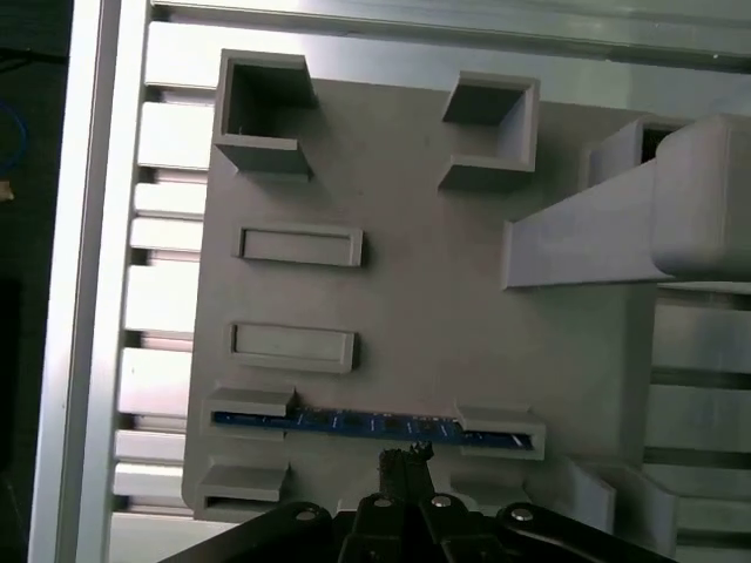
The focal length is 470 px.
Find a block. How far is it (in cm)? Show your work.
Location: (298, 243)
Endpoints: (237, 239), (362, 247)
Apparent span = √((362 − 237)² + (247 − 239)²) = 125 px
Actual span ≈ 5.6 cm
Depth = focal length × actual span / apparent span = 470 × 5.6 / 125 = 21.1 cm
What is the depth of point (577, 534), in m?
0.099
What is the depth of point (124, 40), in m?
0.224
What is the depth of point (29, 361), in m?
1.035
